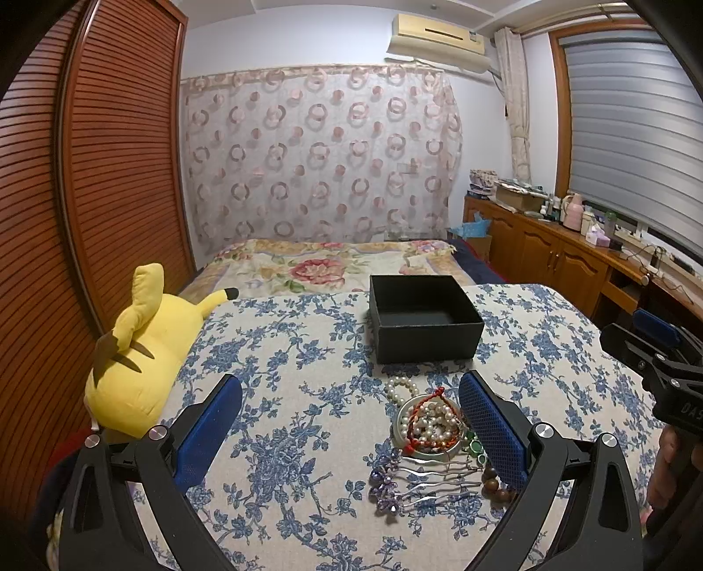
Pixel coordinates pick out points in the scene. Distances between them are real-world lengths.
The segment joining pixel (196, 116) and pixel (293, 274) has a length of 1.7 meters.
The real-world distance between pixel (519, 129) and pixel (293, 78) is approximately 1.9 meters.
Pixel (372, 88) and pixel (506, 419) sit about 2.3 meters from each other.
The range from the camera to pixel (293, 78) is 1.5 meters.
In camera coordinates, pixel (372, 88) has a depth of 1.7 meters.
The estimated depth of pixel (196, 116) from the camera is 1.5 meters.
